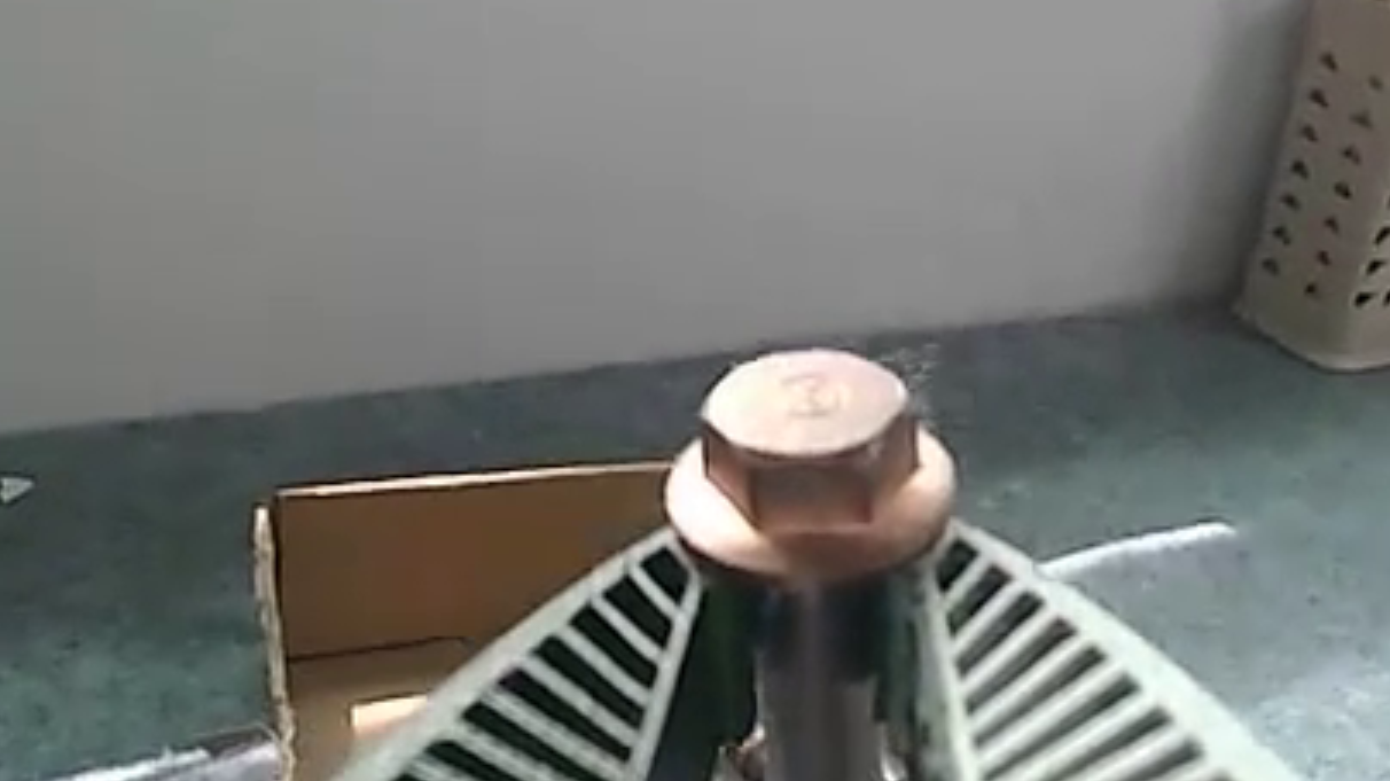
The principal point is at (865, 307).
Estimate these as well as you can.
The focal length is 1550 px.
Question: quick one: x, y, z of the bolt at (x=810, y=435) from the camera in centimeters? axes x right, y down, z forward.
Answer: (-0.4, 1.0, 11.6)

